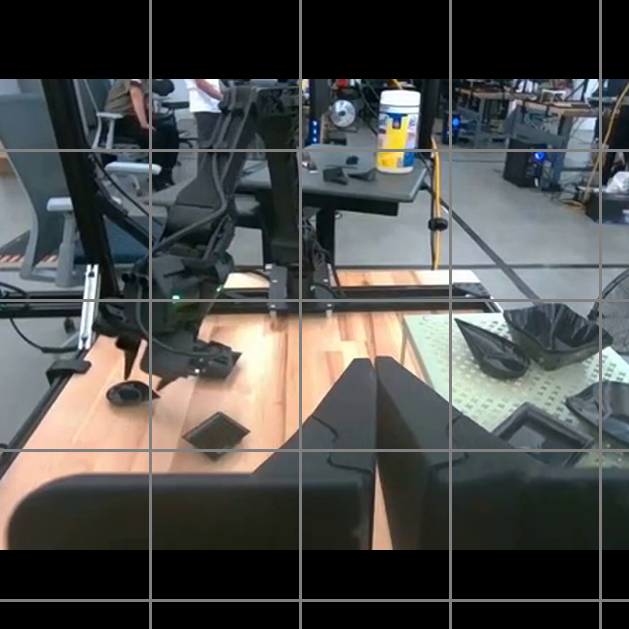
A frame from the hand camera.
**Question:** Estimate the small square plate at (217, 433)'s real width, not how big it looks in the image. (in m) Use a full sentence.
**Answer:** The width across the small square plate at (217, 433) works out to 0.058 m.

